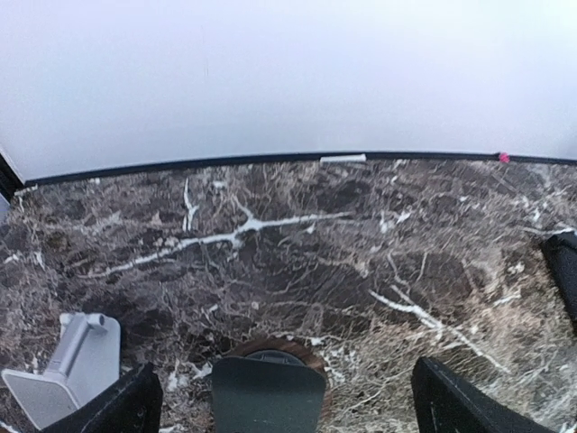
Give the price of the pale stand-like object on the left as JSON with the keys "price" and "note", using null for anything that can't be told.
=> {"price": null, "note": "The price can't be told from the photo."}
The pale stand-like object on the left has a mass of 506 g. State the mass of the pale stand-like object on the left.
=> 506 g
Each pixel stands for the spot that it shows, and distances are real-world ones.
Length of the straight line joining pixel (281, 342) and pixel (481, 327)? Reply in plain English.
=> Taking depth into account, pixel (281, 342) and pixel (481, 327) are 19.5 centimeters apart.
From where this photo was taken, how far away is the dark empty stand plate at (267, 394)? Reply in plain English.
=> The distance between the lens and the dark empty stand plate at (267, 394) is 16.3 centimeters.
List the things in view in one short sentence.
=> A pale stand-like object, a dark rounded panel over a round brown base, a black item at the right edge, dark gripper fingers, and a marbled surface with a white backdrop are in view.
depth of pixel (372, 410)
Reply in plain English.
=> The camera is separated from pixel (372, 410) by 20.8 centimeters.
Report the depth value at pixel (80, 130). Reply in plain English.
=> The z-distance from the camera to pixel (80, 130) is 32.6 centimeters.
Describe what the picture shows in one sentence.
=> A gripper's dark fingers reach over a brown marbled surface with white veins, where a pale stand-like object and a dark rounded panel sit in front of a plain white backdrop.
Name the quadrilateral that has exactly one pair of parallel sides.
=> A trapezoid (trapezium in British English)
